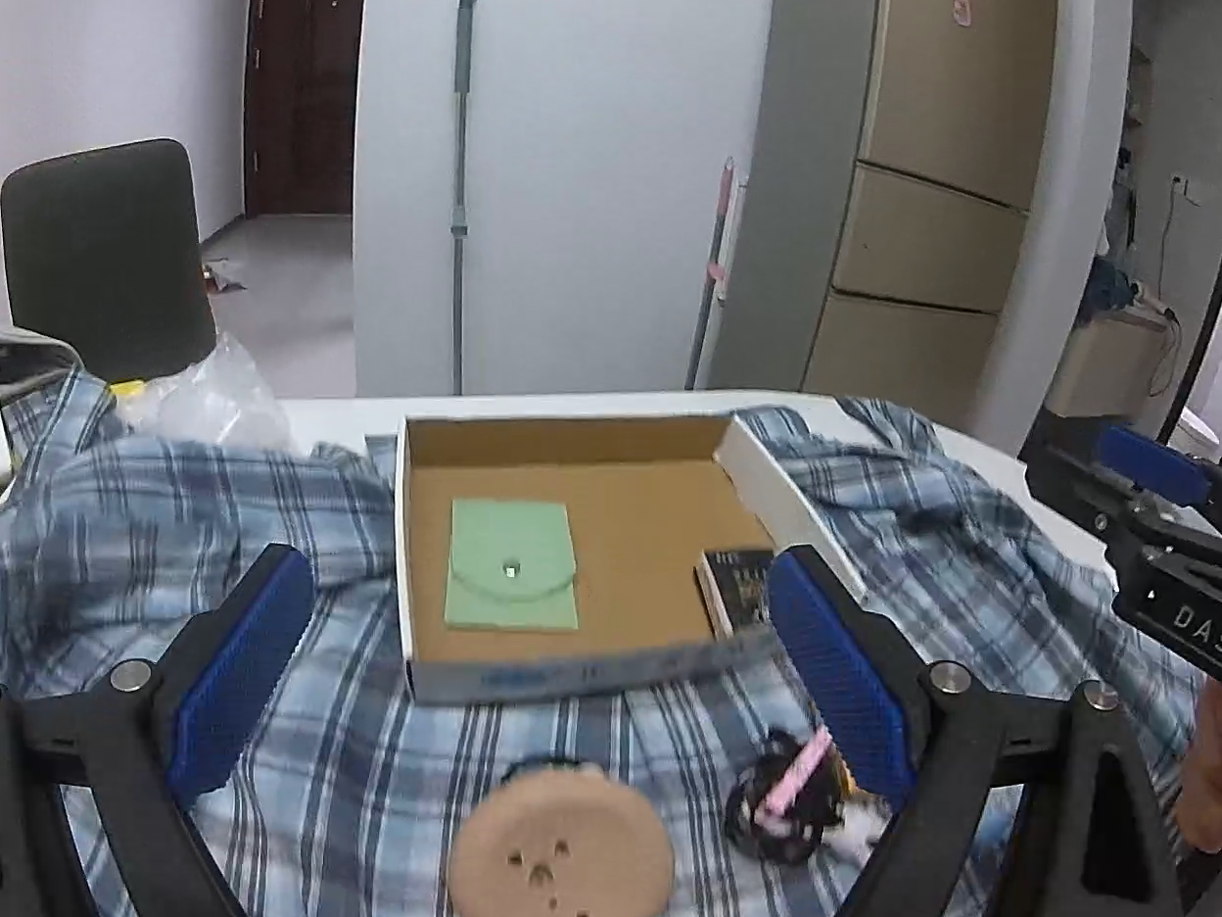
[request] To grasp the green pouch at (511, 553), what opening width is needed? Use inches. Tell me briefly.
[reply] About 3in, judging by the image.
[request] How far away does the cardboard box at (652, 491) sit from the point where this was shot? Use inches. Tell me briefly.
[reply] 16in or so.
[request] What's the camera depth reading for the blue plaid shirt at (119, 535)? Use inches. Tell me briefly.
[reply] Estimated at 9in.
